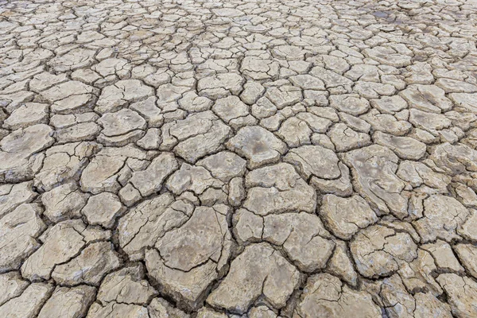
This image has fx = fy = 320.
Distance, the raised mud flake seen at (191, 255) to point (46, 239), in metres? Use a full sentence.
The distance from the raised mud flake seen at (191, 255) to point (46, 239) is 0.365 m.
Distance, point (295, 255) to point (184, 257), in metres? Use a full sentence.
The distance from point (295, 255) to point (184, 257) is 0.266 m.
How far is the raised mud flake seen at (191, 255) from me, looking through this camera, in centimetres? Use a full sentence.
Along the camera's viewing axis, the raised mud flake seen at (191, 255) is 77.9 cm out.
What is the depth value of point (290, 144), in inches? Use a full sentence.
From the lens, point (290, 144) is about 42.3 in away.
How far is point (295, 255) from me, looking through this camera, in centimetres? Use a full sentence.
In camera coordinates, point (295, 255) has a depth of 77.8 cm.
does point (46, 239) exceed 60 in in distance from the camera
Nope.
